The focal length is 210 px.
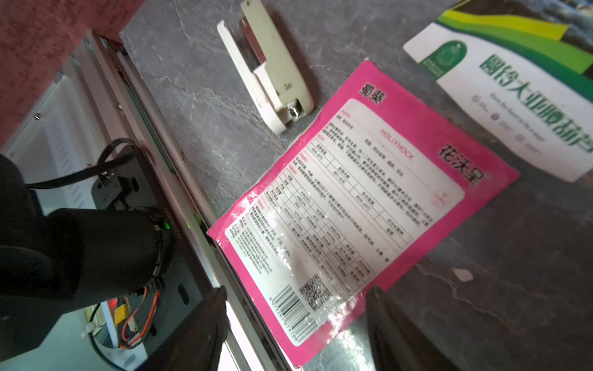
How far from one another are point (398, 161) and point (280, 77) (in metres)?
0.094

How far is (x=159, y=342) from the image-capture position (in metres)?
0.163

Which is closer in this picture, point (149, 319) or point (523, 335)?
point (523, 335)

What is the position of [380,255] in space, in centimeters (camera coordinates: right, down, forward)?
(5.5, 4.3, 13.0)

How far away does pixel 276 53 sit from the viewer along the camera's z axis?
0.146m

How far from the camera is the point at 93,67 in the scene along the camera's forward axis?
0.906 ft

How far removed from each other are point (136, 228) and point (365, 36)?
0.219 metres

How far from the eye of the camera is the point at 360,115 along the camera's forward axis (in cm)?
14.5

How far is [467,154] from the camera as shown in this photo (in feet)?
0.399

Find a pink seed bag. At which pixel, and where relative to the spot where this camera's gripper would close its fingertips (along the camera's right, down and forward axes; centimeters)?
(353,206), offset (4.0, -3.5, 4.4)

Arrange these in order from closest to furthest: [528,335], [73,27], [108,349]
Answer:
[528,335] < [108,349] < [73,27]

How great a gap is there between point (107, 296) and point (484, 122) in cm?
25.9

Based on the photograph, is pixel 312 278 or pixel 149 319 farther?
pixel 149 319

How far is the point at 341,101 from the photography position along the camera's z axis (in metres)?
0.152

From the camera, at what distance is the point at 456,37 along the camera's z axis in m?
0.132

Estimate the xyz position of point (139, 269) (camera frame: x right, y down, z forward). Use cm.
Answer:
(-11.3, 6.0, 15.3)

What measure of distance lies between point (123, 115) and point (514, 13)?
0.356 meters

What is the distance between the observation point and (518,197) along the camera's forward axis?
0.372 ft
